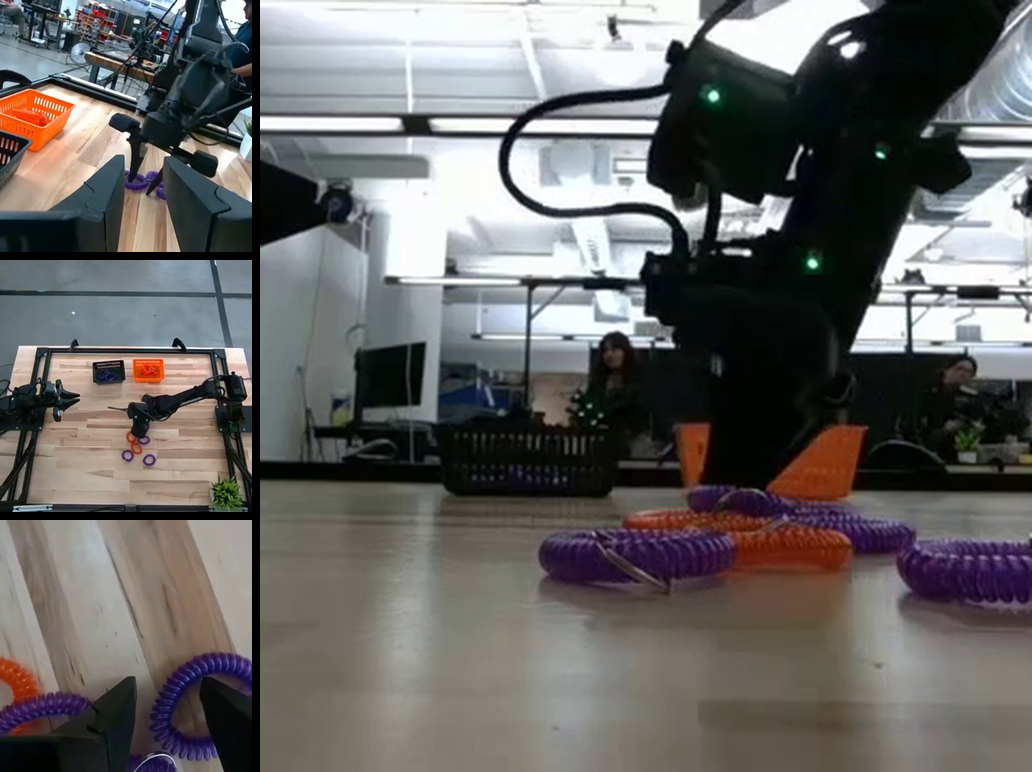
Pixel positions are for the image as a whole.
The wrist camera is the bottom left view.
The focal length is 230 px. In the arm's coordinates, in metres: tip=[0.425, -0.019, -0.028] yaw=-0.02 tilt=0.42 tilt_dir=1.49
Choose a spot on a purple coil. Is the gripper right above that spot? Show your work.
Purple coil: pixel (225, 663)
Spot straight below the gripper: (171, 685)
Error right in the picture ≈ 0.023 m
Error up in the picture ≈ 0.011 m
Picture right, in the arm's axes = (cos(yaw), sin(yaw)) = (cos(-0.02), sin(-0.02)) = (1.000, -0.020)
Picture up, in the arm's axes = (-sin(yaw), cos(yaw)) = (0.020, 1.000)
Move = error right × picture right + error up × picture up = 0.023 × (1.000, -0.020) + 0.011 × (0.020, 1.000) = (0.023, 0.011) m
New position = tip + move = (0.425, -0.019) + (0.023, 0.011) = (0.448, -0.008) m
Length of the move = √(0.023² + 0.011²) = 0.025 m
Lined up (within 0.02 m)? 0.025 ≥ 0.02, so no
